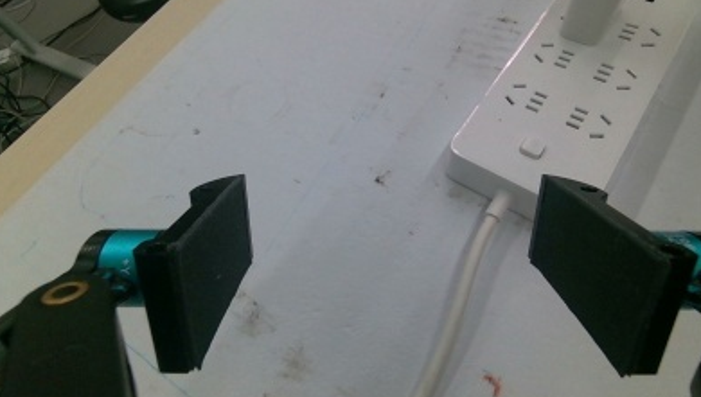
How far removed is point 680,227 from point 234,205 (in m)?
0.25

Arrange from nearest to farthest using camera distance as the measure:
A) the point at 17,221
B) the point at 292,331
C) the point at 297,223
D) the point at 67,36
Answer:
the point at 292,331, the point at 297,223, the point at 17,221, the point at 67,36

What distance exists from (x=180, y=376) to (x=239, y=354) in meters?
0.04

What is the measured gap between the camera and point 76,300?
0.06 m

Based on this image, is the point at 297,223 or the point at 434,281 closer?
the point at 434,281

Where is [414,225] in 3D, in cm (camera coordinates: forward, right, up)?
(24.6, 4.0, -1.7)

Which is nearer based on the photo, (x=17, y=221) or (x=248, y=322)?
(x=248, y=322)

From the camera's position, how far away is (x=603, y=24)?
0.25 m

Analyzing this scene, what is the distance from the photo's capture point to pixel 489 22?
0.32 meters

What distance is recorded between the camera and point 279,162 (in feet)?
0.94

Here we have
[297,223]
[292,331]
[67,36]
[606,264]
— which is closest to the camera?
[606,264]

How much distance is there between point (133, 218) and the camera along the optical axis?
28.2cm

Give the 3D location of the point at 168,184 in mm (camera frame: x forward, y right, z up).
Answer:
(292, -136, 11)

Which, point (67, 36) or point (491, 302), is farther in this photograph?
point (67, 36)

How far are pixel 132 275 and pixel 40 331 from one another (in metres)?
0.02

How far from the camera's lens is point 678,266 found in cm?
6.5

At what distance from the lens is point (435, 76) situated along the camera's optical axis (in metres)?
0.30

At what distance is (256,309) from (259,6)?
29.3cm

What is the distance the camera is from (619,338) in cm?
7.6

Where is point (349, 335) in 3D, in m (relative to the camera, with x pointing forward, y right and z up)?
(0.220, 0.000, -0.077)

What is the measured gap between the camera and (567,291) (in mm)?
92

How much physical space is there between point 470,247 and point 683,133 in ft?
0.53

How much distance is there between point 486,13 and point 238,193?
0.31 meters
